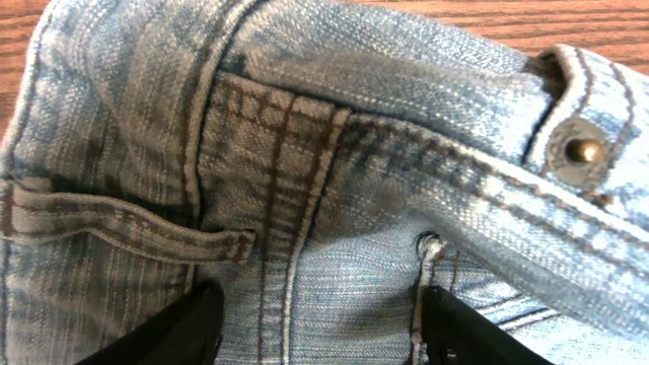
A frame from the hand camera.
Input: Is the denim left or right of the gripper, and by how much in cm?
Output: left 0.9
Input: To line the hand up with the round brass-coloured rivet at <584, 150>, how far left or right, and how far up or down in cm?
Output: right 5.7, then up 4.7
Input: What is the projected distance from the fingertips to the denim along the approach direction in cm?
Output: 0.6
Input: Looking at this photo, what's the depth of the round brass-coloured rivet at <584, 150> in cm?
Output: 7.1
Input: How far above or below the gripper's pointing line does the denim sit in the in-hand camera in cm?
Output: up 4.4
